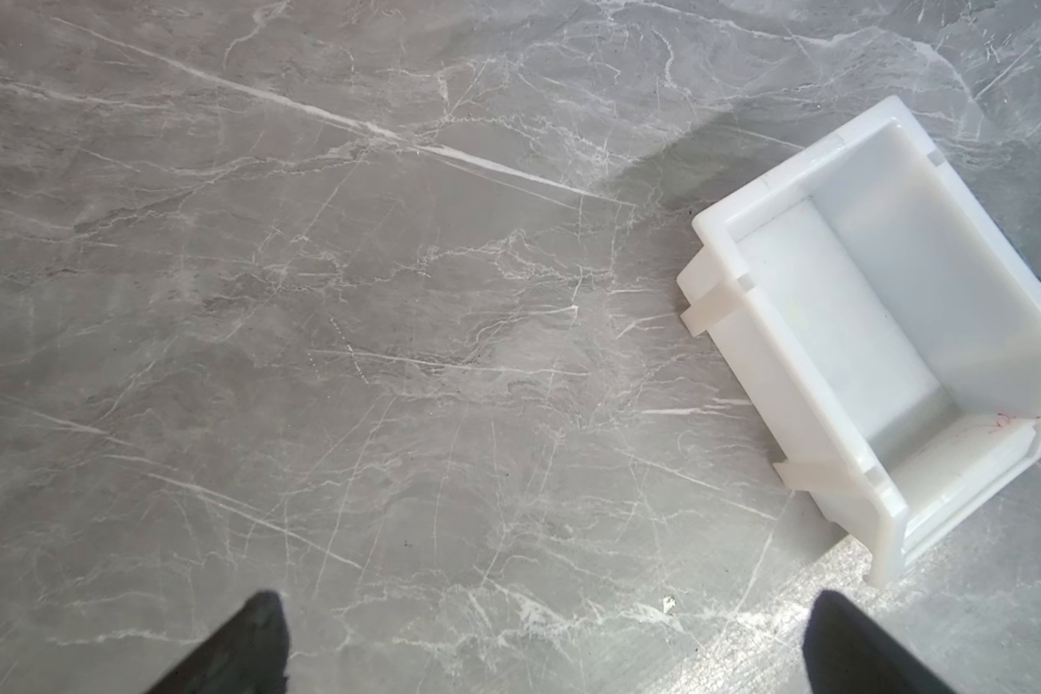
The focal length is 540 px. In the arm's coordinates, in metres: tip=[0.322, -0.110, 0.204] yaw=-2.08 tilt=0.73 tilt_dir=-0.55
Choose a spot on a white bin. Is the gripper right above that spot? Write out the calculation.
White bin: at (886, 328)
Spot straight below the gripper: (537, 526)
Gap right in the image: about 0.205 m
Gap up in the image: about 0.099 m
Image right, in the arm's axes = (cos(yaw), sin(yaw)) = (cos(-2.08), sin(-2.08)) = (-0.487, -0.873)
Image up, in the arm's axes = (-sin(yaw), cos(yaw)) = (0.873, -0.487)
Move = gap right * image right + gap up * image up = 0.205 * (-0.487, -0.873) + 0.099 * (0.873, -0.487) = (-0.013, -0.227) m
Goal = tip + move = (0.322, -0.110) + (-0.013, -0.227) = (0.309, -0.337) m
Distance to move = sqrt((-0.013)^2 + (-0.227)^2) = 0.227 m
Lined up (within 0.02 m)? 0.227 >= 0.02, so no
